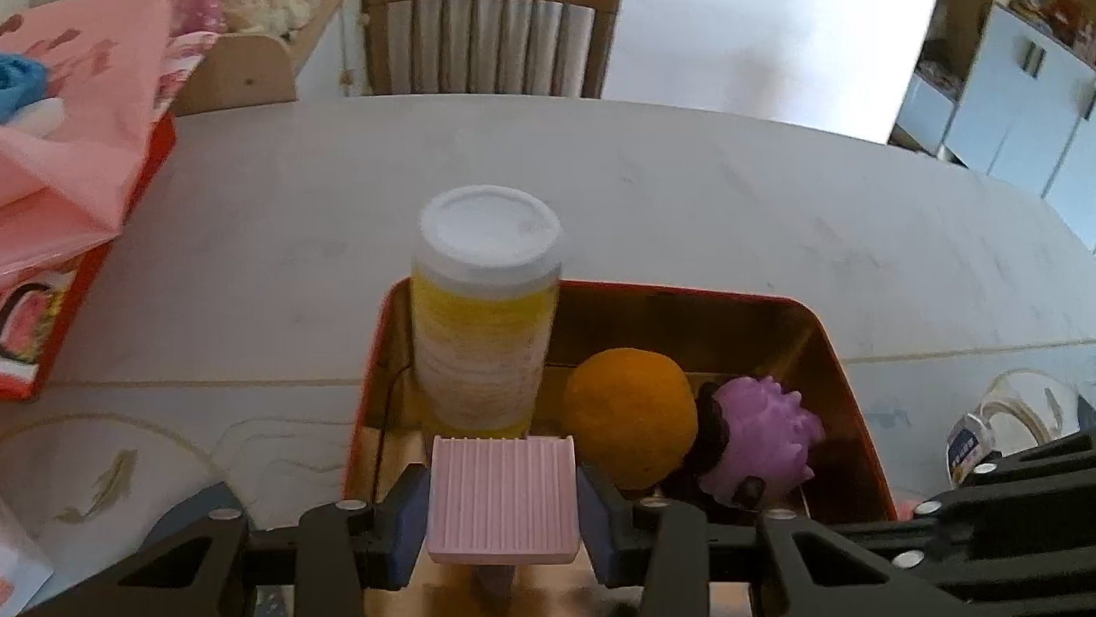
depth to the wooden chair seen at 489,28: 36.9 in
required jaw opening for the white cap seen at 490,228: 1.6 in
farther one between the pink ribbed block seen at 503,496 and the purple spiky toy seen at 757,442: the purple spiky toy
depth at the white cap seen at 490,228: 6.3 in
the pink bag seen at 39,196 depth from viewpoint: 5.9 in
range the wooden chair seen at 489,28 to the red tin tray seen at 831,407: 37.6 in
